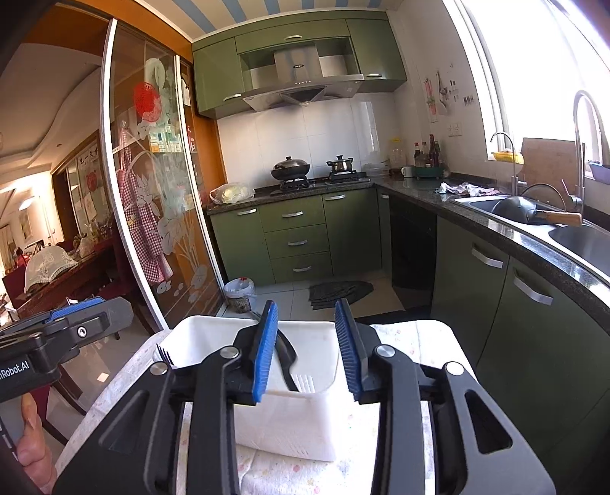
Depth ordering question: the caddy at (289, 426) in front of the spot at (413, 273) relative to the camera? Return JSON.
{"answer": true}
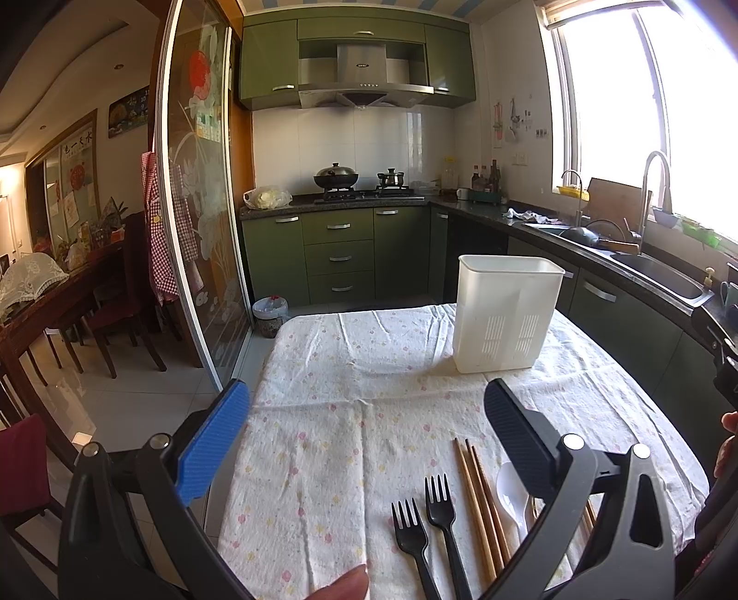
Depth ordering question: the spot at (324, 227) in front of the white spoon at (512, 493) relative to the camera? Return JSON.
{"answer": false}
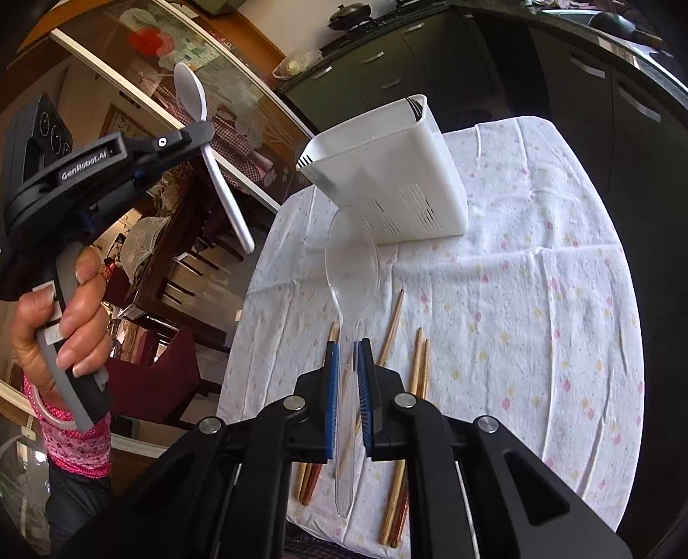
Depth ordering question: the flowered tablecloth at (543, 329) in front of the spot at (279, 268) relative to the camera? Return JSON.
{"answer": true}
